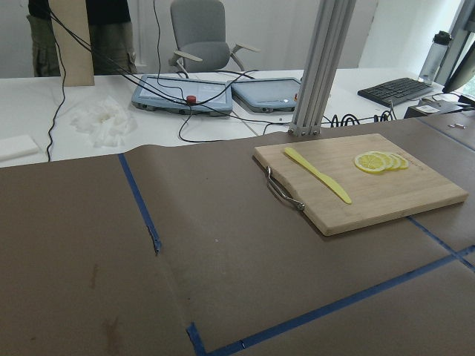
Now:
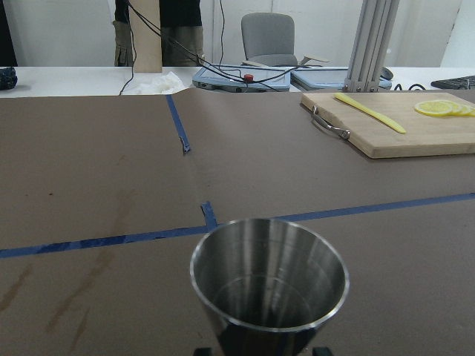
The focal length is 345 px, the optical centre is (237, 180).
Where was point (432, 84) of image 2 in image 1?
[358, 93]
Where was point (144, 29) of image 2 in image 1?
[72, 43]
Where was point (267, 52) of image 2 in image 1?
[199, 40]
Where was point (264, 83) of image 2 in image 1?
[207, 105]
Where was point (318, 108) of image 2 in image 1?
[272, 170]
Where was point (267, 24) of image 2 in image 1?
[198, 11]
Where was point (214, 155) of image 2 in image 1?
[186, 250]
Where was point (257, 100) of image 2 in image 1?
[212, 154]
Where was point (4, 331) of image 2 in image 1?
out of view
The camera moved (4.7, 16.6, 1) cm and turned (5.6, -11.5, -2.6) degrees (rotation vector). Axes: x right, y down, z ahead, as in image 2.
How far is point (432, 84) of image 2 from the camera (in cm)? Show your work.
Same point in image 1: (358, 93)
Lens distortion: small
Corrected for the turn = (358, 93) rotated by (-5.6, 11.5, 2.6) degrees = (443, 129)
Disparity in y = 129 - 84 = 45 px
Pixels from centre = 129 - 180 = -51 px
Depth = (focal length * move down - pixels from centre * move ahead) / disparity = (345 * 16.6 - (-51) * 1) / 45 = (5727 - (-51)) / 45 = 5778 / 45 = 128.4 cm
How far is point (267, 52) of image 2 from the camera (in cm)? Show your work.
Same point in image 1: (199, 40)
Lens distortion: small
Corrected for the turn = (199, 40) rotated by (-5.6, 11.5, 2.6) degrees = (274, 78)
Disparity in y = 78 - 52 = 26 px
Pixels from centre = 78 - 180 = -102 px
Depth = (focal length * move down - pixels from centre * move ahead) / disparity = (345 * 16.6 - (-102) * 1) / 26 = (5727 - (-102)) / 26 = 5829 / 26 = 224.2 cm
